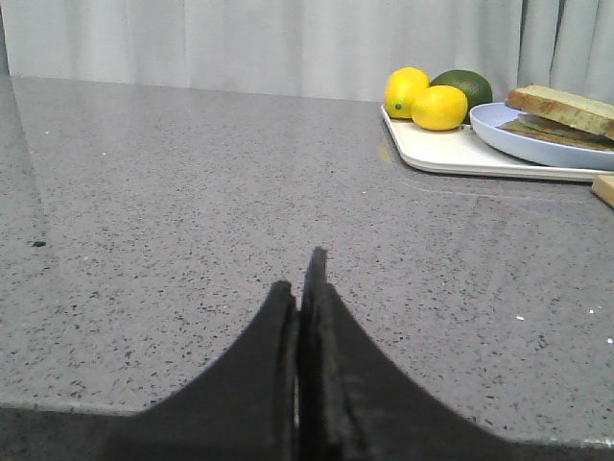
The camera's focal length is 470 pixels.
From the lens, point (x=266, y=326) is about 9.4 cm away.
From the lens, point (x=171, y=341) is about 22.5 cm away.
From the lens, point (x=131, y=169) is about 42.7 cm away.
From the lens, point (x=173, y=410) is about 6.3 cm away.
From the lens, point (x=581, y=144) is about 48.4 cm away.
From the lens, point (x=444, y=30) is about 72.8 cm away.
